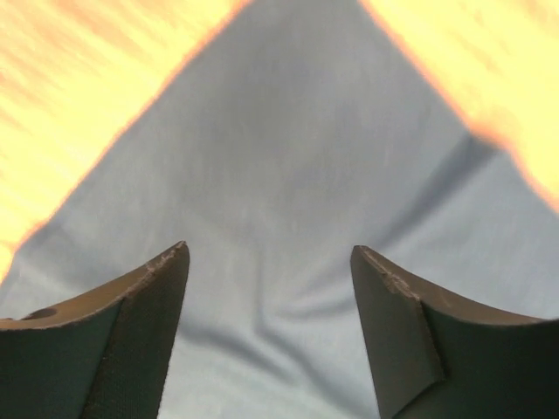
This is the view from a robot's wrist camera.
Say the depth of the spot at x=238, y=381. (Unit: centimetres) approximately 26 centimetres
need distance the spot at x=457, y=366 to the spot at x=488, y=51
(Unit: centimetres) approximately 23 centimetres
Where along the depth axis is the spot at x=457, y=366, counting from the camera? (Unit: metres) approximately 0.07 metres
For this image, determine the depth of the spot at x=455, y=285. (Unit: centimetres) approximately 25 centimetres
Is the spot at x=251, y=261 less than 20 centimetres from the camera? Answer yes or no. no
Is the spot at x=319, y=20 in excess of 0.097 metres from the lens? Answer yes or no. yes
